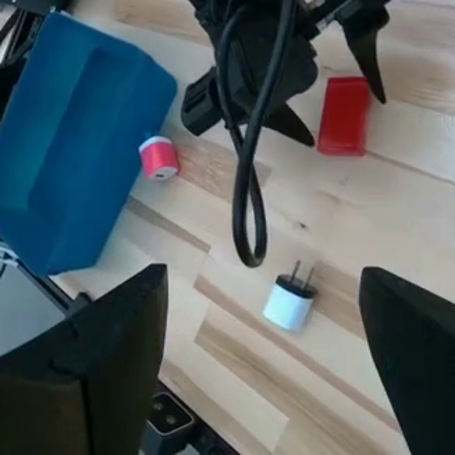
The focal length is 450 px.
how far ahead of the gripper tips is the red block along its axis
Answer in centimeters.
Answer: ~27.1 cm
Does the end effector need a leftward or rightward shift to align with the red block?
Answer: right
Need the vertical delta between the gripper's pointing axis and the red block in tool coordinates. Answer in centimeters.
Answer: 1.4 cm up
